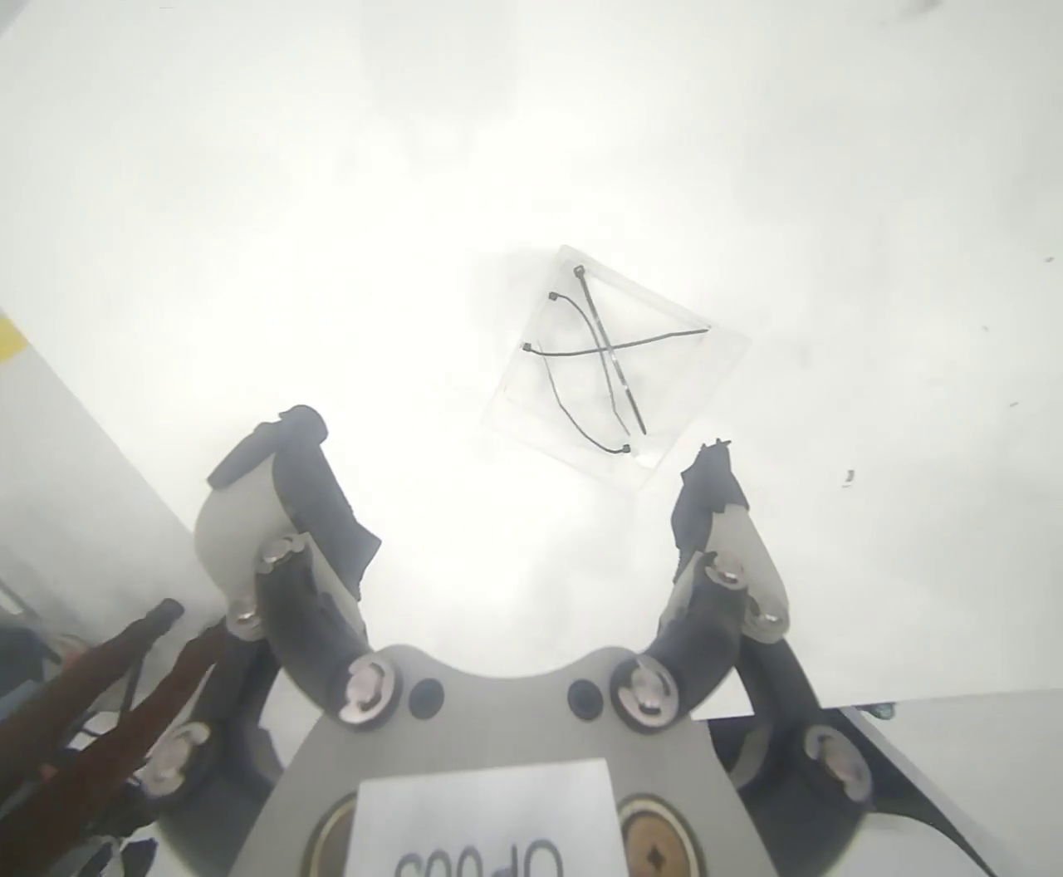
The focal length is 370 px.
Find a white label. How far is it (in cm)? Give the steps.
Position in the image: (541, 820)
Endpoints: (355, 818), (617, 818)
Span in pixels = 617 - 355 = 262 px
Real span: about 3.3 cm
Depth = focal length * real span / span in pixels = 370 * 3.3 / 262 = 4.7 cm
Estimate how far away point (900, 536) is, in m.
0.227
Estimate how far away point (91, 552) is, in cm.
141.0
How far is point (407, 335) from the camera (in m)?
0.226
